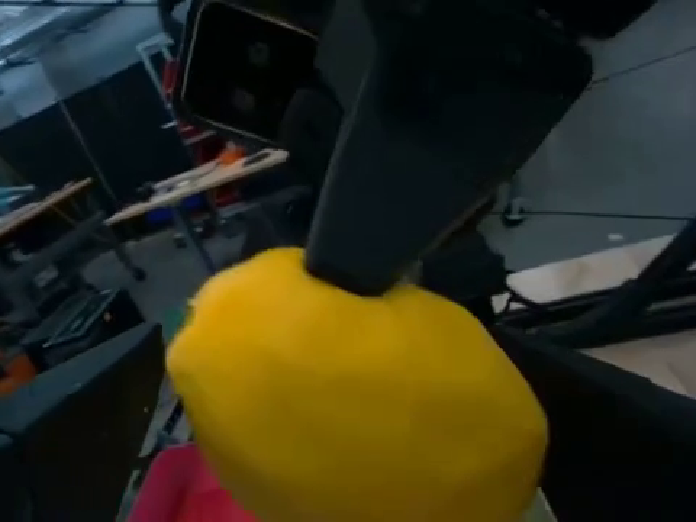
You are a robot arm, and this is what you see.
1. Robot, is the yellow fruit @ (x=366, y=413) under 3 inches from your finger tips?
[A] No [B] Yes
B
